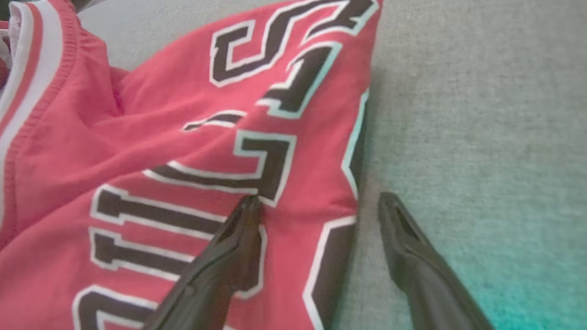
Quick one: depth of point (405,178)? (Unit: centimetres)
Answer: 9.6 cm.
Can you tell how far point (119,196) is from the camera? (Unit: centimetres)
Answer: 10.2 cm.
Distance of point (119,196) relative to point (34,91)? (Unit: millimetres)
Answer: 68 mm.
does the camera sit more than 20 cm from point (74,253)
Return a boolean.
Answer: False
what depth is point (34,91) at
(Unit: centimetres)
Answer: 12.6 cm.
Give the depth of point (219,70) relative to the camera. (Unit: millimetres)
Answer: 122 mm.
